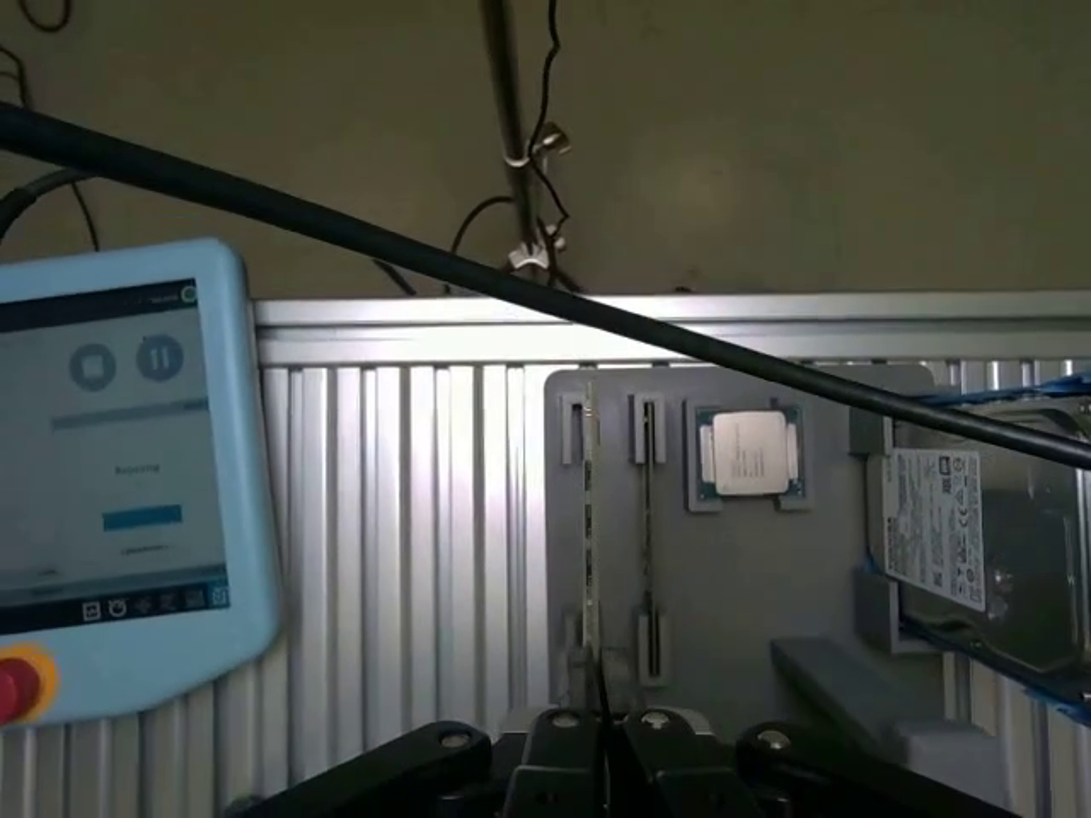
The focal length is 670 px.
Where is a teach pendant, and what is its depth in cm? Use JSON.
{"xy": [120, 478], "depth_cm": 32.9}
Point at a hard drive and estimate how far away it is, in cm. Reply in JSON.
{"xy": [964, 529], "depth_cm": 26.8}
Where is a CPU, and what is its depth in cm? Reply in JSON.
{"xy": [750, 452], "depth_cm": 34.4}
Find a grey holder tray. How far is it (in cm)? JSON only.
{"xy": [750, 599], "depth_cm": 35.4}
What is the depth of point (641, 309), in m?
0.37
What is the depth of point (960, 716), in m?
0.35
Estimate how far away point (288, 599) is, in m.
0.36
